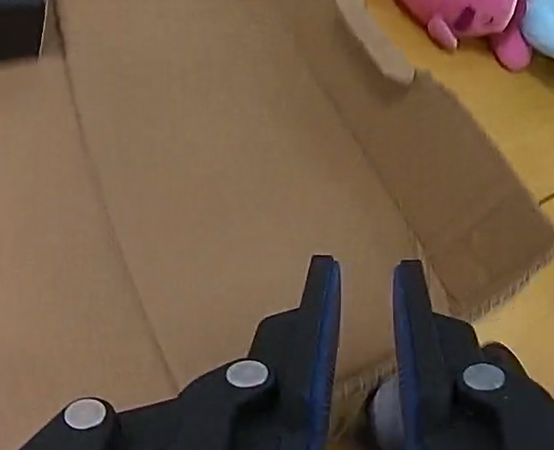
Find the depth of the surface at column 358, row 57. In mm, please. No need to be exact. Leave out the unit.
326
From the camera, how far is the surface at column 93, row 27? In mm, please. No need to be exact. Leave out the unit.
313
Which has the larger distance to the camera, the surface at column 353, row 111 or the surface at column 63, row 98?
surface at column 353, row 111
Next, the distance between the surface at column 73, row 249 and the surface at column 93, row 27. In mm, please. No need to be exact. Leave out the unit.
159
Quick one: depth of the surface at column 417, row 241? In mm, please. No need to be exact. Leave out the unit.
316
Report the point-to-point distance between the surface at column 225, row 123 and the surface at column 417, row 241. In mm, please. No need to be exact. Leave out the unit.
136
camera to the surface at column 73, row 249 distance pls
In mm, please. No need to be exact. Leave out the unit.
238
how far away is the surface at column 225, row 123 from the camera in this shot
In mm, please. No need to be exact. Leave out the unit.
311
